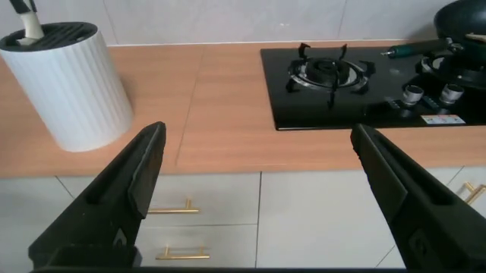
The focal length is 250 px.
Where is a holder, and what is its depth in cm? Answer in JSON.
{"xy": [67, 83], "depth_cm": 40.3}
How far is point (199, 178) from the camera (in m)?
0.494
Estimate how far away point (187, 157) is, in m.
0.468
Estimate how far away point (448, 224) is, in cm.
7.2
